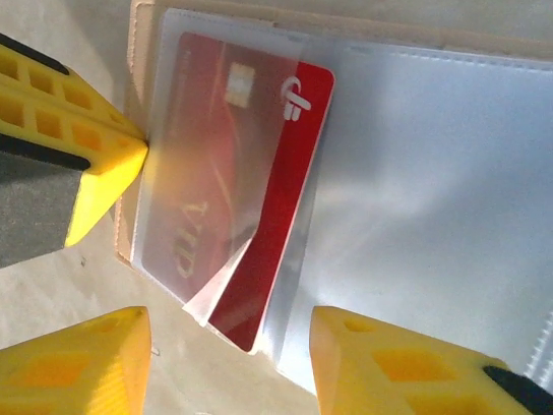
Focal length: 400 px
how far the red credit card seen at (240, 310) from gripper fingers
2.9 cm
